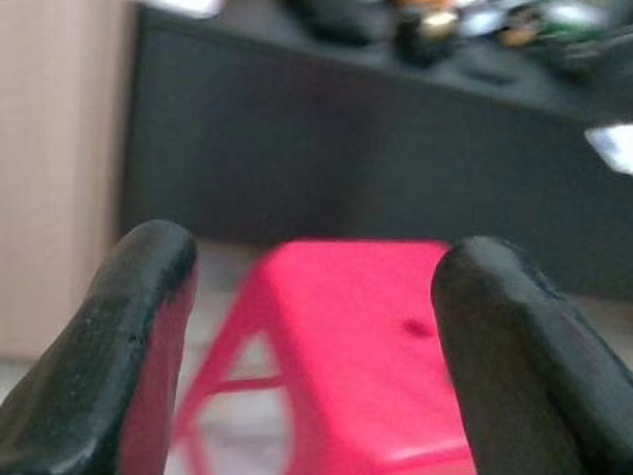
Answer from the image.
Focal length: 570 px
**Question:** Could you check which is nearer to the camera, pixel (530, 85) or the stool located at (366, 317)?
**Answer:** That's the stool located at (366, 317).

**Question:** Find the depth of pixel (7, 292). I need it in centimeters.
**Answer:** Depth: 69.9 cm.

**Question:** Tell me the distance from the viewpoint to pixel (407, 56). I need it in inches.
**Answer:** I'd estimate 32.1 in.

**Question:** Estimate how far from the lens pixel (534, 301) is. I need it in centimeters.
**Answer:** The depth is 7.9 cm.

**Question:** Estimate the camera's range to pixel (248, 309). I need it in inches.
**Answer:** It's about 24.4 in away.

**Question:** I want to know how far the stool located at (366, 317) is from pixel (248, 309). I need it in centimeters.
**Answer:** Straight line: 14.4 cm.

